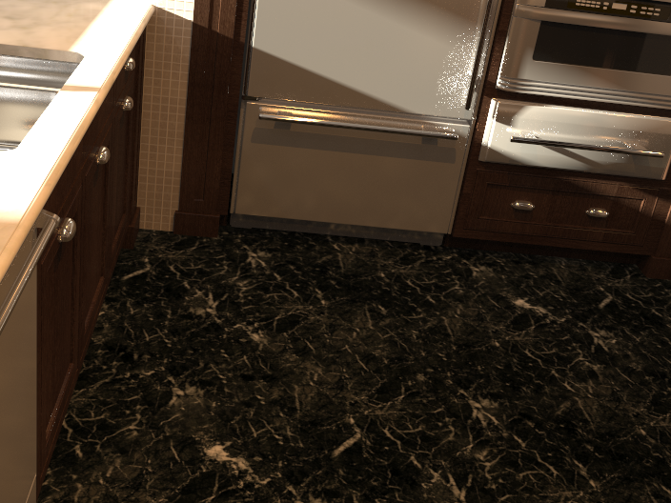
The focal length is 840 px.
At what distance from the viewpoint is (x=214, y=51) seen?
304 centimetres

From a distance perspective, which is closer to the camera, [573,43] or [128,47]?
[128,47]

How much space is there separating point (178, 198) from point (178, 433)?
1.22 m

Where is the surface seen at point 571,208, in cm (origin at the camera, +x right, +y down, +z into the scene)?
(96, -18, 348)

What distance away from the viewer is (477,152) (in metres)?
3.32

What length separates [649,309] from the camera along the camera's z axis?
3.39 meters

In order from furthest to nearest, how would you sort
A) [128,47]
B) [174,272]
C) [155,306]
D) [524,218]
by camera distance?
[524,218]
[174,272]
[155,306]
[128,47]

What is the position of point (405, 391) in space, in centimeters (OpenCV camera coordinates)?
(22, 43, 267)

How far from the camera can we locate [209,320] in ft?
9.37

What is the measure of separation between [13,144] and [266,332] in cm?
108

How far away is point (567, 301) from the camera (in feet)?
11.0

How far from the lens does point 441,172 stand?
11.0ft

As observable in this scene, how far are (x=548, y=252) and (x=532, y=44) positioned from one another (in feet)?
3.21

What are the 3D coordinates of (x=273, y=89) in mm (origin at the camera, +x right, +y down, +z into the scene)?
(-235, -612, 3129)

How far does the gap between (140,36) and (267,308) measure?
1044mm

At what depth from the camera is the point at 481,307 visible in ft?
10.5

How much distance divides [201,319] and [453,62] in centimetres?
133

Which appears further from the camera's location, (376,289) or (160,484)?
(376,289)

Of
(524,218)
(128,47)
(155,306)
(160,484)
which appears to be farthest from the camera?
(524,218)

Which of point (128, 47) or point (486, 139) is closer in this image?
point (128, 47)

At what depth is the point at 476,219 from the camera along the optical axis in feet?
11.3

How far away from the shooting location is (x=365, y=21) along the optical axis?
303 cm

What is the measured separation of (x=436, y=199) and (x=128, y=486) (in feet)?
5.74
